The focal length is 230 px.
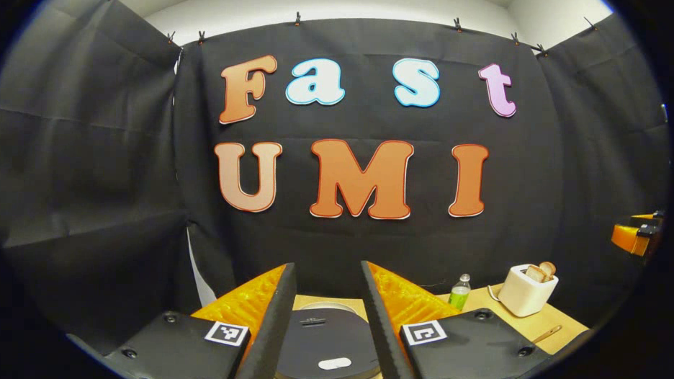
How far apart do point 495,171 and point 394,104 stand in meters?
0.516

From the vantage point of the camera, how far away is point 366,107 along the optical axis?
0.813 metres

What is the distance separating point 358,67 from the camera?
0.803 m

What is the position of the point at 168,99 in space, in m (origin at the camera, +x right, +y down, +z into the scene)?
(-0.845, -0.489, 0.842)

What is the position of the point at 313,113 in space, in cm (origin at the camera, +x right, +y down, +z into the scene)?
(-8.9, -33.1, 83.6)

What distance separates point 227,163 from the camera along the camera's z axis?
91.2 centimetres

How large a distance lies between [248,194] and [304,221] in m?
0.272

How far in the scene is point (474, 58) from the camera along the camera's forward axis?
0.736 meters

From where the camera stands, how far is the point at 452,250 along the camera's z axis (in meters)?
0.819

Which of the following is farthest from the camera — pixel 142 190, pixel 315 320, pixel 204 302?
pixel 204 302

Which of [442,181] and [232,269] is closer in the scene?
[442,181]

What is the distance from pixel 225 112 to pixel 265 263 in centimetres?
78.8

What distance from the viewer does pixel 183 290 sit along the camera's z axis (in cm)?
89.4

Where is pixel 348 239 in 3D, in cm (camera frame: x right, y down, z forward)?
(4.4, 21.8, 86.1)

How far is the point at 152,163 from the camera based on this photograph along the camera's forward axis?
762 millimetres

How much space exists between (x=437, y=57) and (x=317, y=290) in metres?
1.242

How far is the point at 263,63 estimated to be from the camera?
840mm

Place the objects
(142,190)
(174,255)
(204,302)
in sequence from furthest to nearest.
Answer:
(204,302)
(174,255)
(142,190)

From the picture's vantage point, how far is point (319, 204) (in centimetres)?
85.5

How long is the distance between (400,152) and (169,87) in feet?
3.834

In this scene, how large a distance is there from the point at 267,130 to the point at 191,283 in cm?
99.5

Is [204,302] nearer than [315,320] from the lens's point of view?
No

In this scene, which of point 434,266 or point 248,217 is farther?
point 248,217
